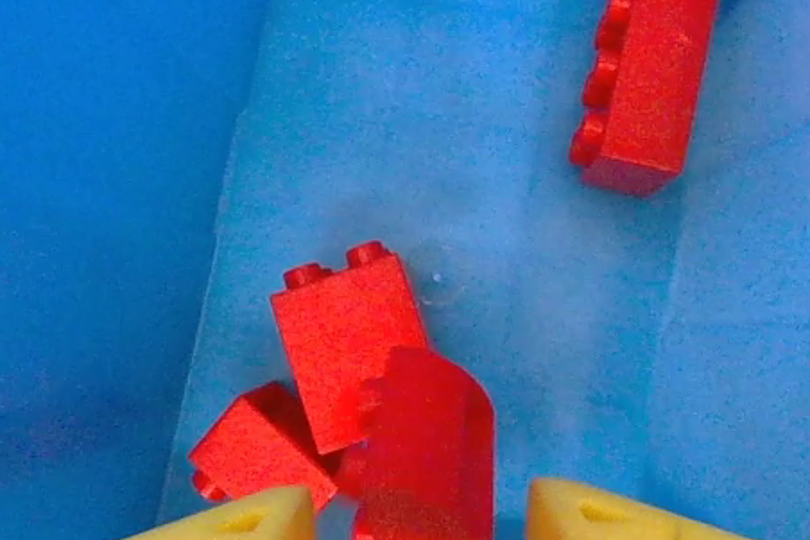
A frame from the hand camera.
Imagine wiping the image blank with a sideways stroke beginning at the left border. Does the red lego at (x=653, y=36) vanish ahead of the centre point?
no

After the wrist spins the camera 360 degrees about its viewing axis, where does the red lego at (x=653, y=36) appear, right or left?
right

